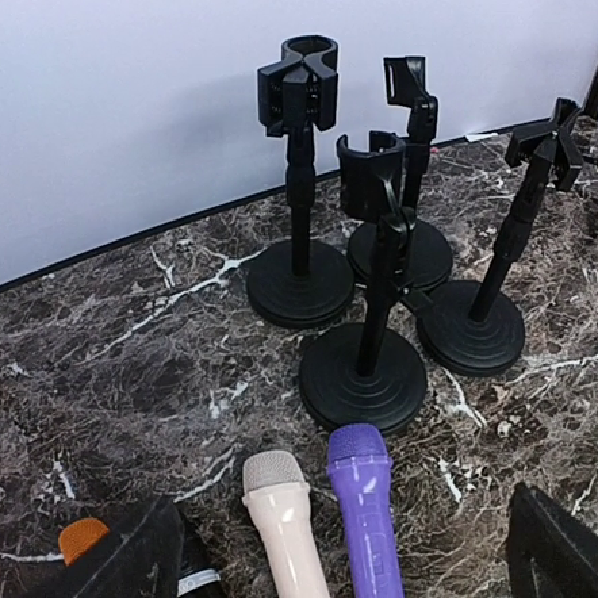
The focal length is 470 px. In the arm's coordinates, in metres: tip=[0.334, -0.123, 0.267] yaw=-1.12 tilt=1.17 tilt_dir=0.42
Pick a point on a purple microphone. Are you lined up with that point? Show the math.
Purple microphone: pixel (359, 470)
Going straight down, the gripper lands at: (322, 594)
Gap right in the picture ≈ 0.025 m
Gap up in the picture ≈ 0.086 m
Picture right, in the arm's axes = (cos(yaw), sin(yaw)) = (cos(-1.12), sin(-1.12)) = (0.436, -0.900)
Picture up, in the arm's axes = (-sin(yaw), cos(yaw)) = (0.900, 0.436)
Move = gap right × picture right + gap up × picture up = 0.025 × (0.436, -0.900) + 0.086 × (0.900, 0.436) = (0.088, 0.015) m
Target = tip + move = (0.334, -0.123) + (0.088, 0.015) = (0.422, -0.108) m
Length of the move = √(0.088² + 0.015²) = 0.089 m
Lined up (within 0.02 m)? 0.089 ≥ 0.02, so no
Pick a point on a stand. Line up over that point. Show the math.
Stand: pixel (301, 279)
Going straight down, the gripper lands at: (322, 594)
Gap right in the picture ≈ -0.022 m
Gap up in the picture ≈ 0.284 m
Picture right, in the arm's axes = (cos(yaw), sin(yaw)) = (cos(-1.12), sin(-1.12)) = (0.436, -0.900)
Picture up, in the arm's axes = (-sin(yaw), cos(yaw)) = (0.900, 0.436)
Move = gap right × picture right + gap up × picture up = -0.022 × (0.436, -0.900) + 0.284 × (0.900, 0.436) = (0.246, 0.144) m
Target = tip + move = (0.334, -0.123) + (0.246, 0.144) = (0.580, 0.021) m
Length of the move = √(0.246² + 0.144²) = 0.285 m
Lined up already (within 0.02 m)? 0.285 ≥ 0.02, so no
